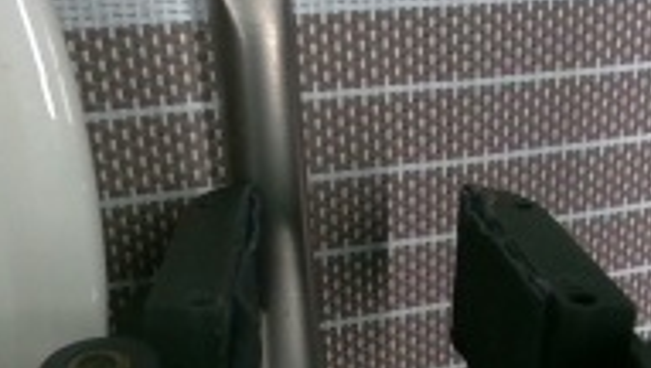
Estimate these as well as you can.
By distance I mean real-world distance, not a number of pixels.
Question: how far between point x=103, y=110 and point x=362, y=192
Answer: 42 mm

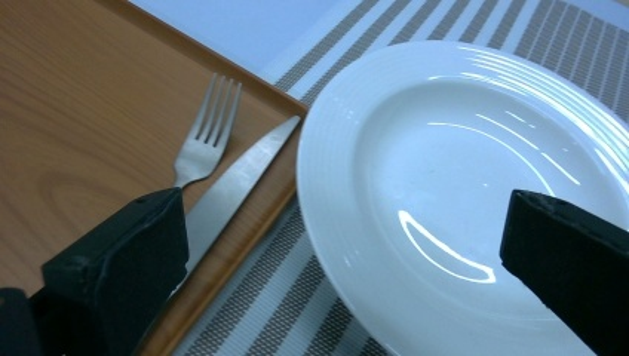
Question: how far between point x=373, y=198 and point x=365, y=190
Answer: 8 mm

